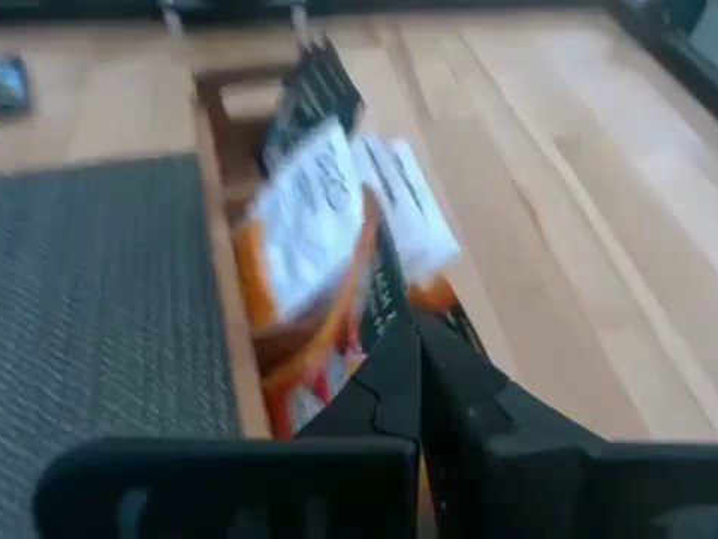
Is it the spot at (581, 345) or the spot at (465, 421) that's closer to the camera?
The spot at (465, 421)
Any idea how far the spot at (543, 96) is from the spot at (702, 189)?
133 mm
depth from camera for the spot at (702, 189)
326 mm
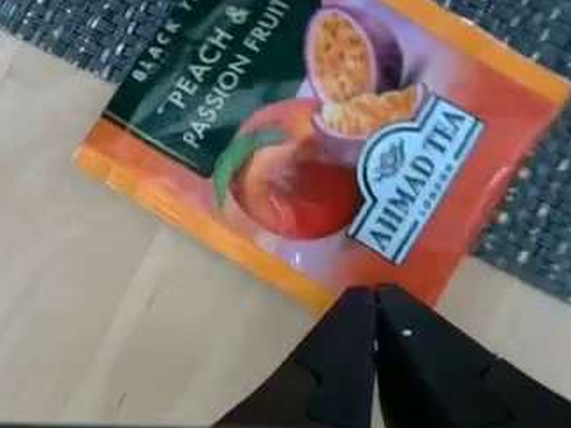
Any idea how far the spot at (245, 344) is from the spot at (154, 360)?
20 mm
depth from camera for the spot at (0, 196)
128 mm
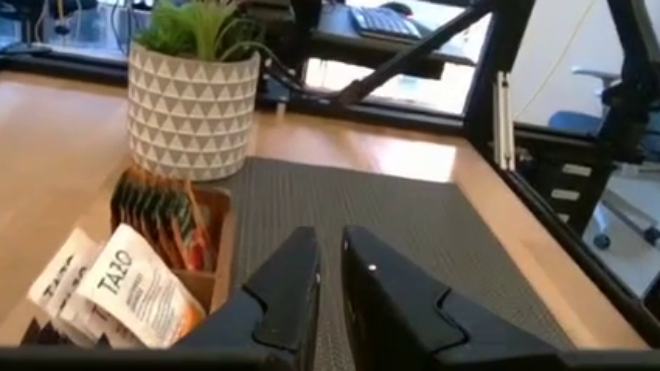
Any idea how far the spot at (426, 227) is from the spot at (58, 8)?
2509 mm
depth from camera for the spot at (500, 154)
771 mm
